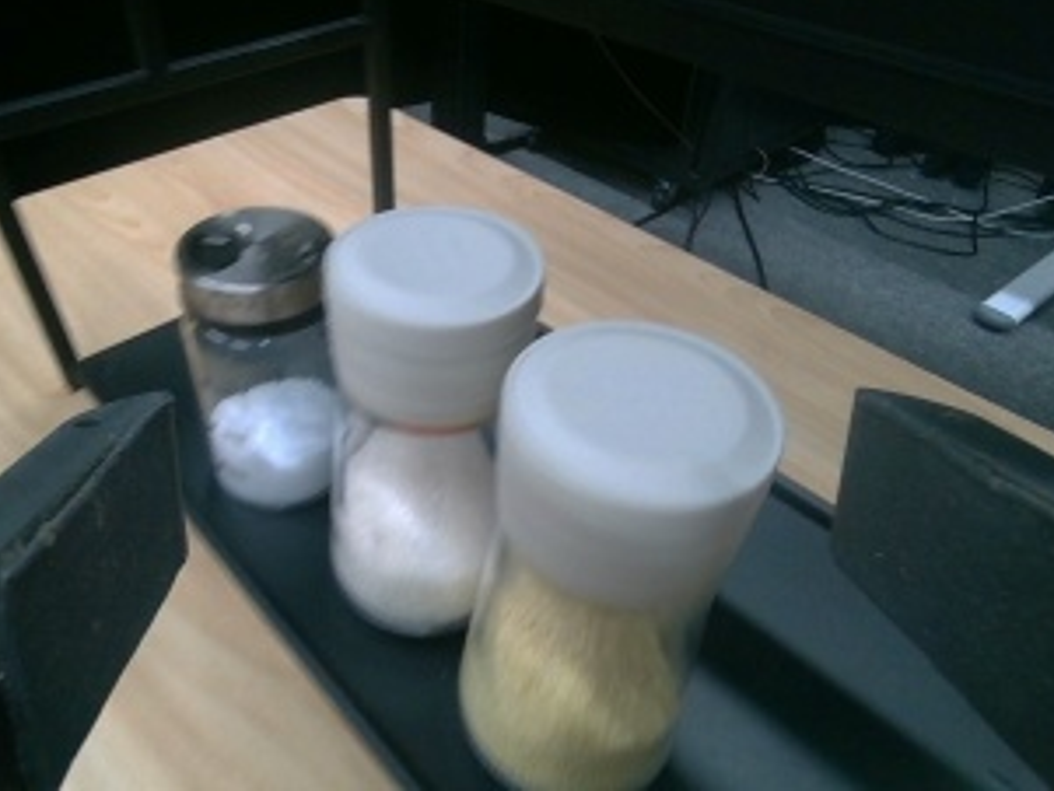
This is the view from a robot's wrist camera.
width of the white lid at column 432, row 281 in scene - 45 millimetres
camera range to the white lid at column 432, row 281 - 159 millimetres
